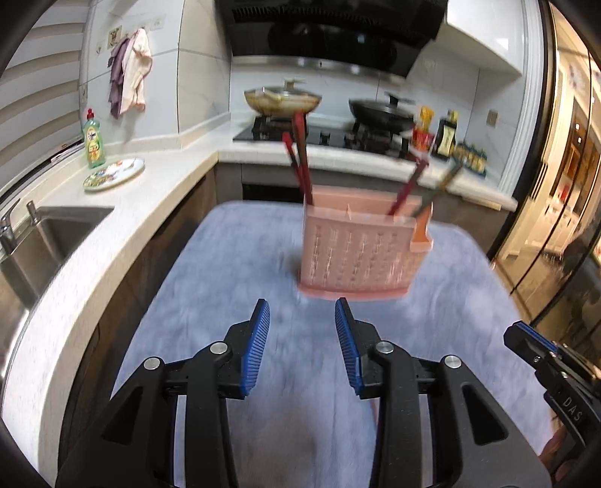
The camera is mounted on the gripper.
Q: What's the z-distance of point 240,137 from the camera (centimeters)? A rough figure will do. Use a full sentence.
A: In camera coordinates, point 240,137 has a depth of 76 cm.
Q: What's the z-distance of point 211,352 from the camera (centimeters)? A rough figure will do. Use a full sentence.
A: In camera coordinates, point 211,352 has a depth of 7 cm.
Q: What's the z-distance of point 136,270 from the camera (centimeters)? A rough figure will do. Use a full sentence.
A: In camera coordinates, point 136,270 has a depth of 34 cm.
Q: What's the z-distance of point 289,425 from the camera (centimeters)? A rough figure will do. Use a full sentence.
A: In camera coordinates, point 289,425 has a depth of 19 cm.
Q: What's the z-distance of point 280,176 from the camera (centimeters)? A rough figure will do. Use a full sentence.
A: In camera coordinates, point 280,176 has a depth of 73 cm.
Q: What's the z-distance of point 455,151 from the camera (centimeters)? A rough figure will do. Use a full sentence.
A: In camera coordinates, point 455,151 has a depth of 107 cm.
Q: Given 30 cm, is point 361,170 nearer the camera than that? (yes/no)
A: No.
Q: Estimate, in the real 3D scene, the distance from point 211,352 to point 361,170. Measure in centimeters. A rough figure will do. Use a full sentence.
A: The segment joining point 211,352 and point 361,170 has a length of 72 cm.
